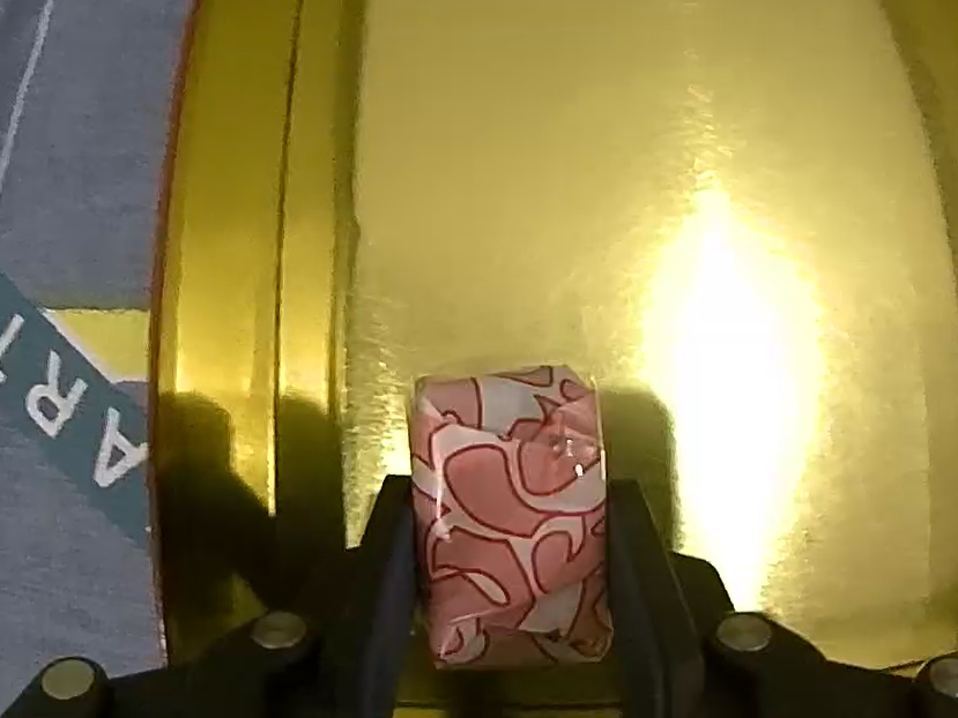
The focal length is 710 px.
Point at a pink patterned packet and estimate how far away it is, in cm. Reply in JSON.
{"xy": [505, 449], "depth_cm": 11.0}
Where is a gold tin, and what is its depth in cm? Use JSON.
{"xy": [666, 38], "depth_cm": 15.3}
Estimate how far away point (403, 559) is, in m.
0.101
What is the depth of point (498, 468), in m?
0.109
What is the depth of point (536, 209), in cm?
14.8
